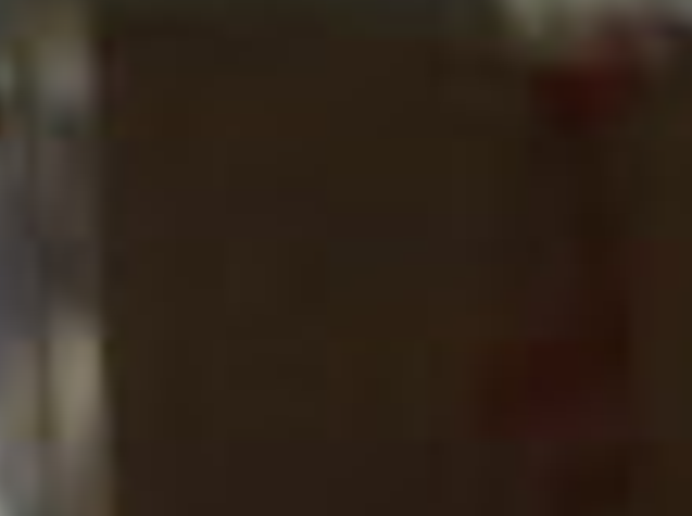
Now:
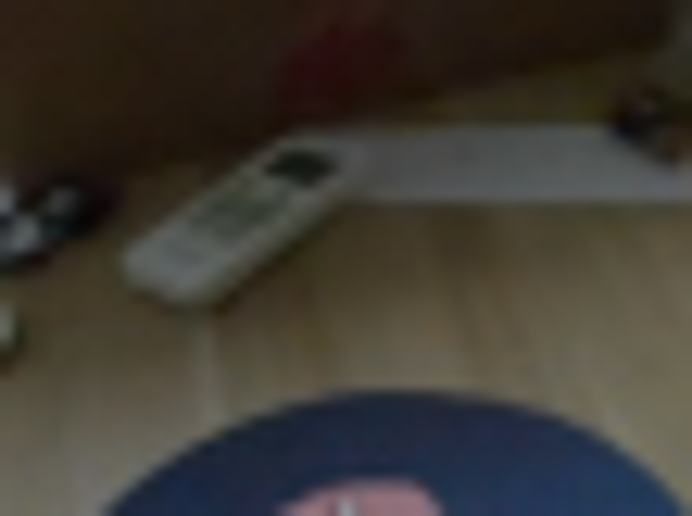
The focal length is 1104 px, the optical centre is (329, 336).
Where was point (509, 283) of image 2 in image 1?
out of view
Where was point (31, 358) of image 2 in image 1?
out of view
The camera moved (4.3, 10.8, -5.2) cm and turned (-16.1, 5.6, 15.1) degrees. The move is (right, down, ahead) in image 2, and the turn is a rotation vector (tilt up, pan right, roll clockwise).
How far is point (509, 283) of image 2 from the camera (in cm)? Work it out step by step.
Same point in image 1: out of view, so can't triangulate
Depth ≈ 48.0 cm
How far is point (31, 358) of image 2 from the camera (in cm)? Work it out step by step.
Same point in image 1: out of view, so can't triangulate
Depth ≈ 49.2 cm
